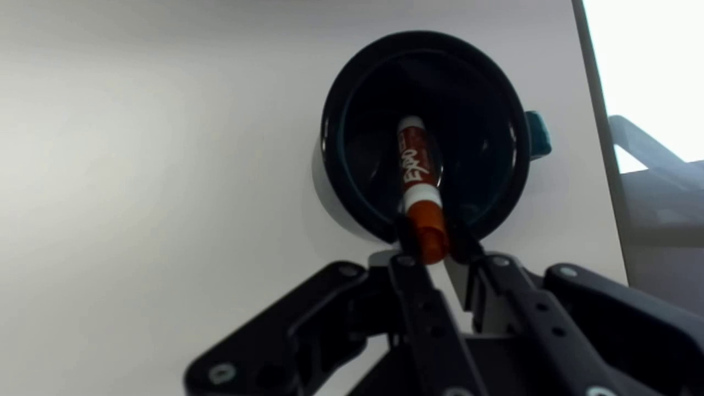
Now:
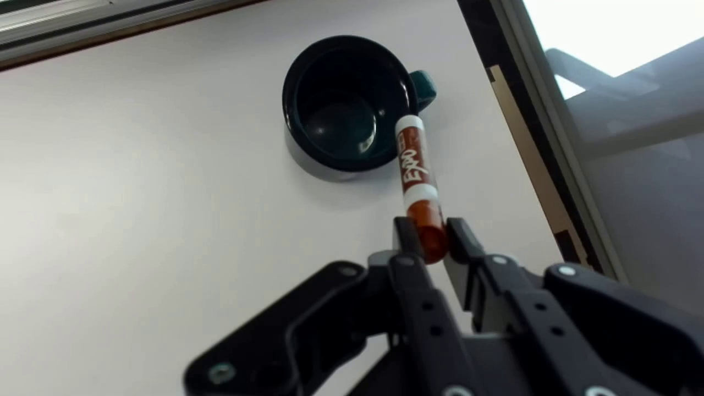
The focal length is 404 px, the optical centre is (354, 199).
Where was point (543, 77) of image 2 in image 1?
[603, 144]
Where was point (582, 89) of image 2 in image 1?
[643, 166]
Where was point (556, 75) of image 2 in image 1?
[616, 144]
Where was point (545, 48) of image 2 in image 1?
[610, 114]
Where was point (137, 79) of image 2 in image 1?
[129, 32]
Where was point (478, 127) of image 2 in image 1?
[570, 201]
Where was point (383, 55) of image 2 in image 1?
[488, 75]
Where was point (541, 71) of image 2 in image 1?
[602, 137]
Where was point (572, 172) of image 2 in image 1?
hidden
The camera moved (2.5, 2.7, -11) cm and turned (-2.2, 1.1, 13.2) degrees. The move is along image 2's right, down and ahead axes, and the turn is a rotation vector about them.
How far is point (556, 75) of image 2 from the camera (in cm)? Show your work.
Same point in image 1: (616, 144)
Lens distortion: small
With the camera's turn undone = (616, 144) rotated by (2.2, -1.1, -13.2) degrees = (586, 71)
Shift in x = 586 - 556 = 30 px
Pixels from centre = 586 - 354 = 232 px
Depth = (focal length · move right - pixels from centre · move ahead) / shift = (404 · 2.5 - 232 · (-11)) / 30 = (1010 - (-2552)) / 30 = 3562 / 30 = 118.7 cm
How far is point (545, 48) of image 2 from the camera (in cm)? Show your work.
Same point in image 1: (610, 114)
Lens distortion: small
With the camera's turn undone = (610, 114) rotated by (2.2, -1.1, -13.2) degrees = (574, 43)
Shift in x = 574 - 545 = 29 px
Pixels from centre = 574 - 354 = 220 px
Depth = (focal length · move right - pixels from centre · move ahead) / shift = (404 · 2.5 - 220 · (-11)) / 29 = (1010 - (-2420)) / 29 = 3430 / 29 = 118.3 cm
